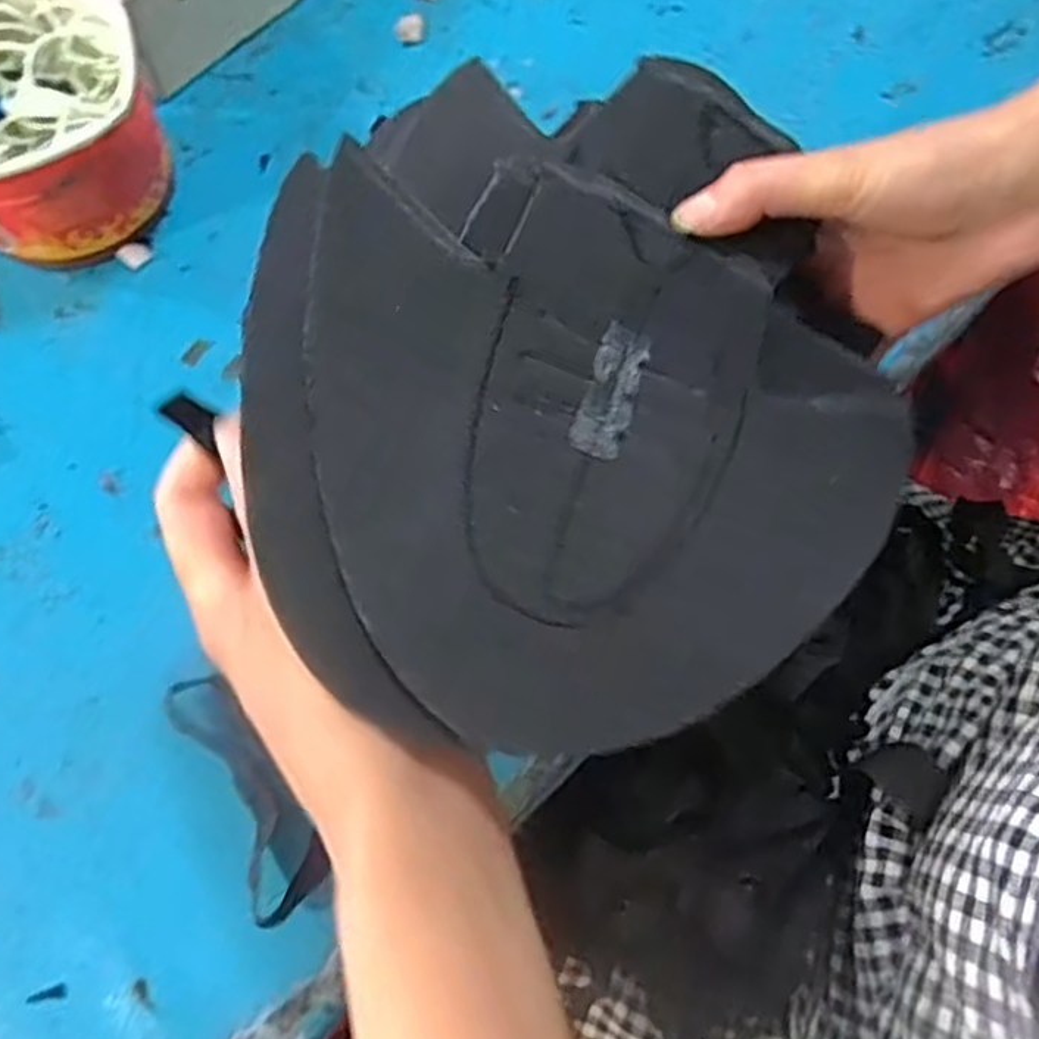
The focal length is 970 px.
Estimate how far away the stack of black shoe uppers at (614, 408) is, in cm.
31.5
